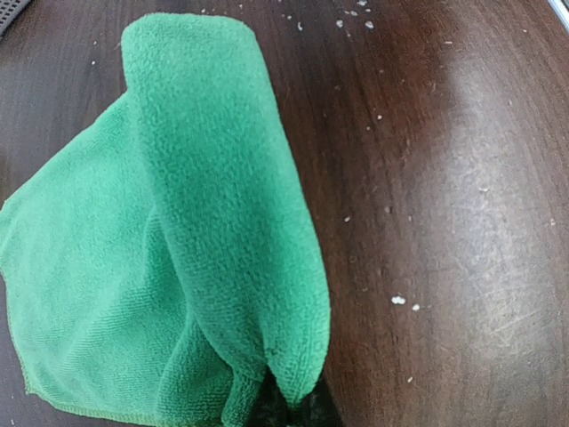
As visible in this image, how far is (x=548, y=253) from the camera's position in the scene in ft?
0.280

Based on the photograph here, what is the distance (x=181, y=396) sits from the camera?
90 mm

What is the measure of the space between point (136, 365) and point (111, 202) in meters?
0.073

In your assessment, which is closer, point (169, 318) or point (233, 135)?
point (233, 135)

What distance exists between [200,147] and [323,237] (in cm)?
5.5

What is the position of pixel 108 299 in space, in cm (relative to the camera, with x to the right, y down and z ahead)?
(-8.2, 3.4, 11.3)

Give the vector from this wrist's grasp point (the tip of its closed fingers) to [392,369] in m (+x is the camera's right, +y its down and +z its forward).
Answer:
(0.036, 0.002, 0.005)

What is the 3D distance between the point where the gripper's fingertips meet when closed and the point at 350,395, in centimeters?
2.7

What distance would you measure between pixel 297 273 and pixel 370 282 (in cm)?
3.5

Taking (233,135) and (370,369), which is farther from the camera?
(370,369)

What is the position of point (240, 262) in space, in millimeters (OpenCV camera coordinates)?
(-14, 11, 80)

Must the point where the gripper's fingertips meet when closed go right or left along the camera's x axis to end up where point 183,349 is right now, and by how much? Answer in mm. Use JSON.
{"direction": "left", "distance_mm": 39}

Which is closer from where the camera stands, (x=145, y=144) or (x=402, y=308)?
(x=145, y=144)

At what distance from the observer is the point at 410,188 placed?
10.2 centimetres

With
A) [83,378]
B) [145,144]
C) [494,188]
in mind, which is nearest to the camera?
[145,144]

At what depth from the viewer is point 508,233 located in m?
0.091

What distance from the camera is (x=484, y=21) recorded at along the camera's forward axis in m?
0.095

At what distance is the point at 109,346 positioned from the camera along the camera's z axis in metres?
0.111

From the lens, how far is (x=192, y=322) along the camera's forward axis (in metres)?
0.095

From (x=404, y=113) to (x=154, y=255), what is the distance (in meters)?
0.108

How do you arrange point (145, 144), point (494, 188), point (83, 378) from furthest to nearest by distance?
point (83, 378) → point (494, 188) → point (145, 144)

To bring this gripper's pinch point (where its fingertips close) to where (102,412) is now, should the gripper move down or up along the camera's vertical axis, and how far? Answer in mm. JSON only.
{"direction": "down", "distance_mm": 49}

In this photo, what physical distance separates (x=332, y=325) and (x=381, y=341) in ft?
0.063

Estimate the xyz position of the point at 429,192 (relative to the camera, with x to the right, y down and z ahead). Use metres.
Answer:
(0.049, -0.011, 0.100)

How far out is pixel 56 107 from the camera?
16.5 cm

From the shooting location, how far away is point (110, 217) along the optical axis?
0.117m

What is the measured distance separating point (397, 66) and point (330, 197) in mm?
62
